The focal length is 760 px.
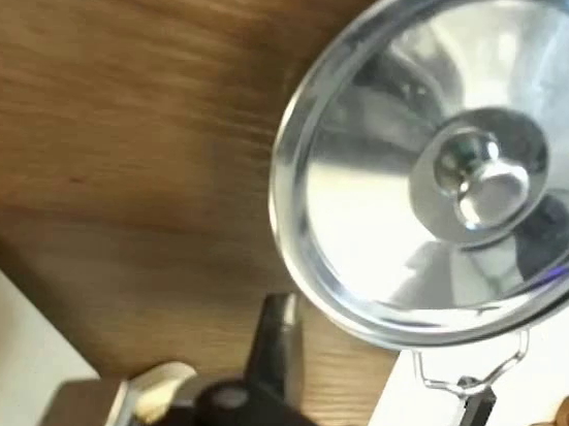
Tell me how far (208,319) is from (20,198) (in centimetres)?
6.3

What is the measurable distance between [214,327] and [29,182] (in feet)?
0.223

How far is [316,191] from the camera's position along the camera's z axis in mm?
181

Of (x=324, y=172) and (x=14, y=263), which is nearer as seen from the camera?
(x=324, y=172)

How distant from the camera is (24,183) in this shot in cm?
19.8

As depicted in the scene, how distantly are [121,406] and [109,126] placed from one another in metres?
0.098

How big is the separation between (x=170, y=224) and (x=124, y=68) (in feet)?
0.146

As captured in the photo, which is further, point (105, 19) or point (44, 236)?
point (44, 236)

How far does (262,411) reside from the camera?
0.359 feet

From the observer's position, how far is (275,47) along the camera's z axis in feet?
0.624

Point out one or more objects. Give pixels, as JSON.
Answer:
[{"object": "lid", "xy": [383, 171]}]

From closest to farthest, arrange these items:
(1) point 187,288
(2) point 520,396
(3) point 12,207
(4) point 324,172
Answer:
1. (4) point 324,172
2. (3) point 12,207
3. (1) point 187,288
4. (2) point 520,396

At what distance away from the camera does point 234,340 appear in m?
0.235

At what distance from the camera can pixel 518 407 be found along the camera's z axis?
1.196 m

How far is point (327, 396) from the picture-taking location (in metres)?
0.254

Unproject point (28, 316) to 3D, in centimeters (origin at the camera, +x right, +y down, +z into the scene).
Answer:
(-6.5, 2.7, 20.5)

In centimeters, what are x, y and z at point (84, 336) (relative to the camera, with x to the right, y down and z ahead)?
(-5.6, 3.6, 22.5)

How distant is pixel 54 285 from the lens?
215 mm
